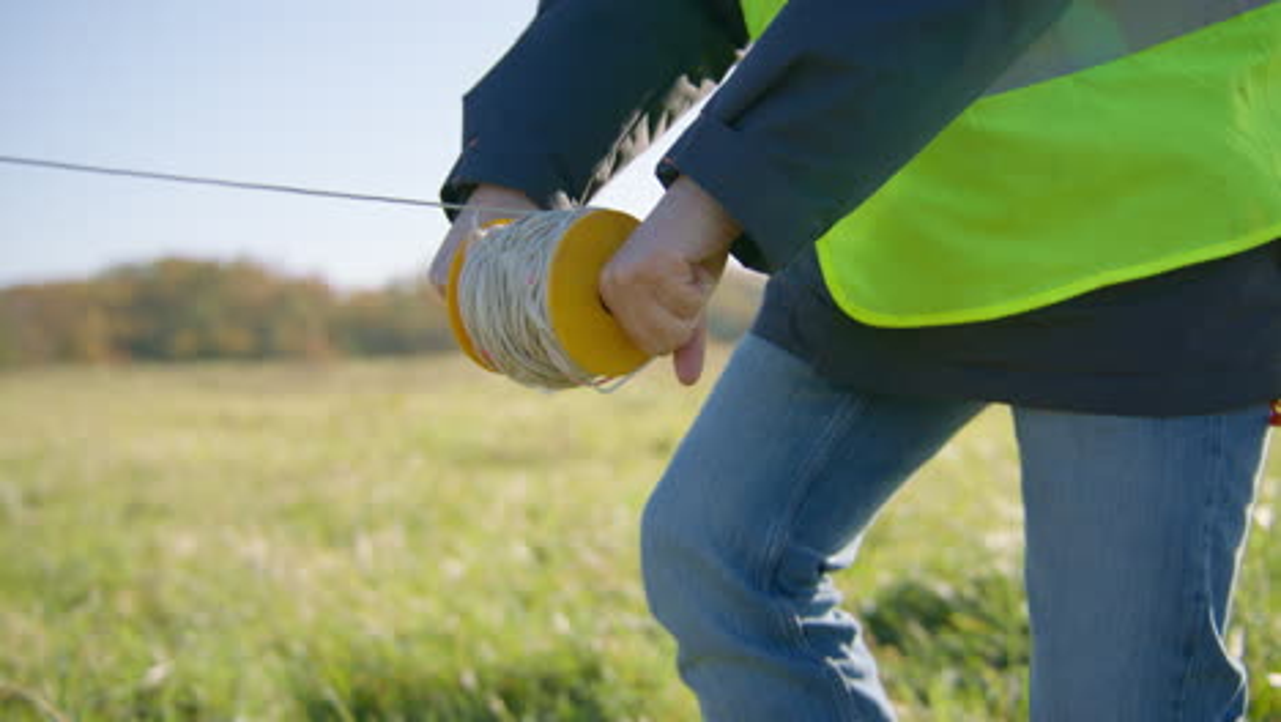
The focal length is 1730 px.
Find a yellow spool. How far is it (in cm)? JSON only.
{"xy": [573, 299], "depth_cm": 102.8}
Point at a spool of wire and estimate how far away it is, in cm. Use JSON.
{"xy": [543, 299], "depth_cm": 102.7}
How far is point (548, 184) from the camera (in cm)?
120.0
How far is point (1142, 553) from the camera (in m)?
1.020
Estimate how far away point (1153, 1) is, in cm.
100.7
